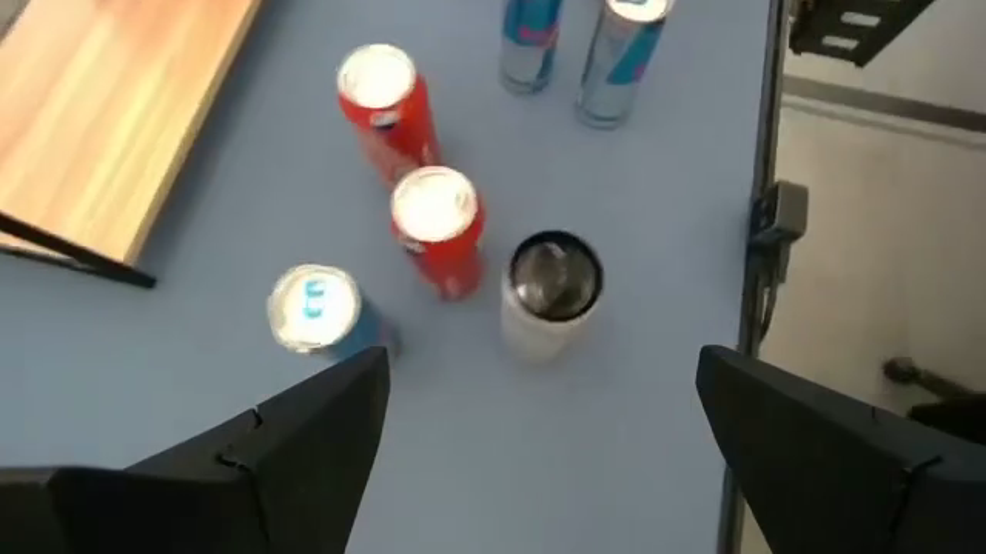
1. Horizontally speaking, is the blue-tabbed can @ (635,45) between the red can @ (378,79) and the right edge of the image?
yes
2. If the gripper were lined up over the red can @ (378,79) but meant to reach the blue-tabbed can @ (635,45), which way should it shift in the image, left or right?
right
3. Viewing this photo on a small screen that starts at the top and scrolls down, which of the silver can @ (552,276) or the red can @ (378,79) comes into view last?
the silver can
